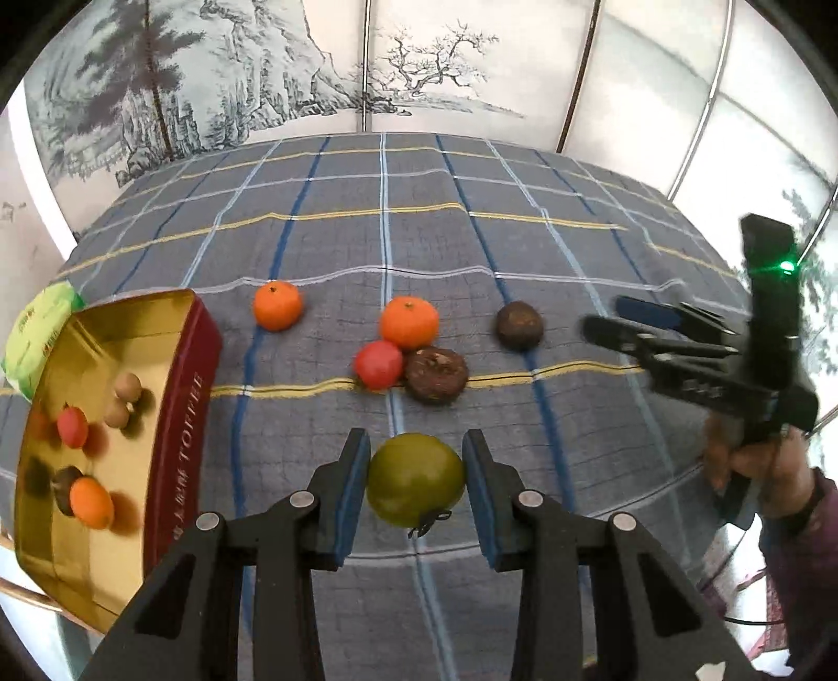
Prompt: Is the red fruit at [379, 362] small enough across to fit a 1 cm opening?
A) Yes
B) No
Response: B)

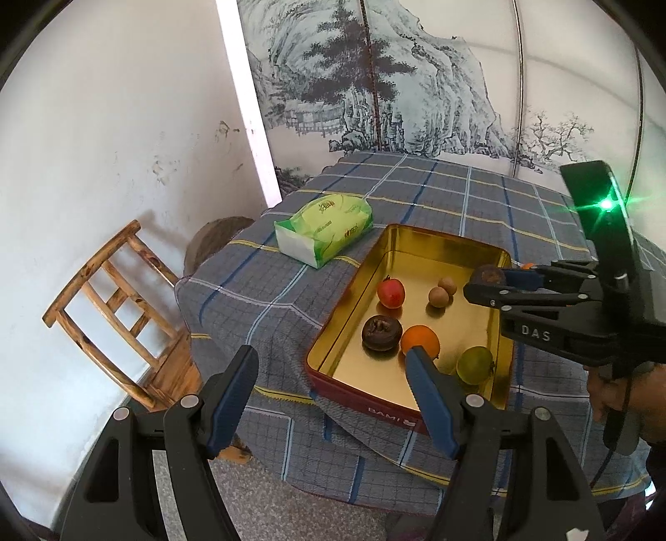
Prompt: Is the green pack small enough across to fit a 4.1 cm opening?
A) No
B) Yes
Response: A)

